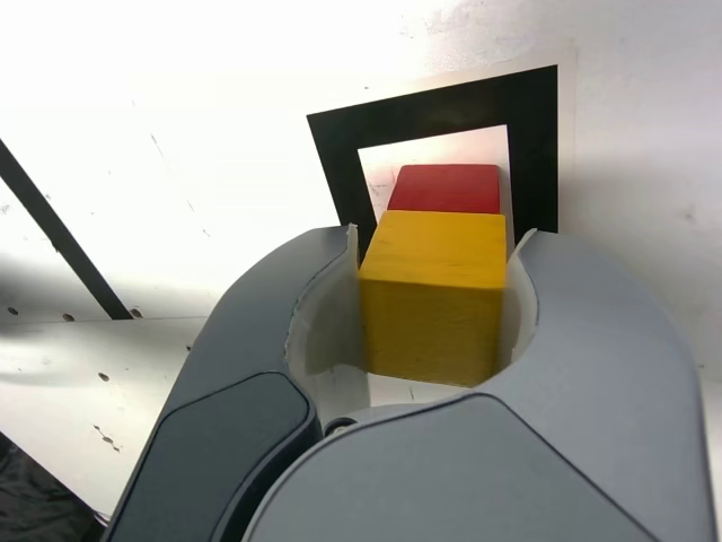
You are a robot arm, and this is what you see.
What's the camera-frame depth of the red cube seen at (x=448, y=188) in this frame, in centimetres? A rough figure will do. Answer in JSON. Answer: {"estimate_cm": 17}
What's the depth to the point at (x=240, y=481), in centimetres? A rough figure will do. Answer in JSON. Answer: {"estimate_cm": 6}
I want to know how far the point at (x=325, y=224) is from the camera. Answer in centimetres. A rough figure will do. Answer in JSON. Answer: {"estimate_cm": 22}
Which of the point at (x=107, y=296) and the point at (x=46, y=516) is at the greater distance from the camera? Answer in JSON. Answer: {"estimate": "point at (x=46, y=516)"}
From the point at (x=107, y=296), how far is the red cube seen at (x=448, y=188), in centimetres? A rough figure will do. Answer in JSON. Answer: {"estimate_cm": 24}
